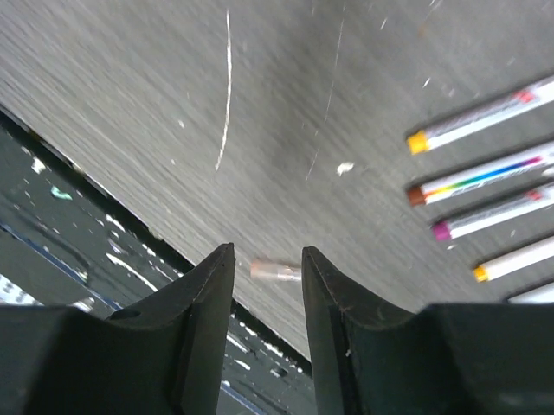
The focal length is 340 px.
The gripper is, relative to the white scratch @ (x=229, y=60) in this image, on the right.
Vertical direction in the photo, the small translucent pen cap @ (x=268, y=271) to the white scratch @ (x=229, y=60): up.
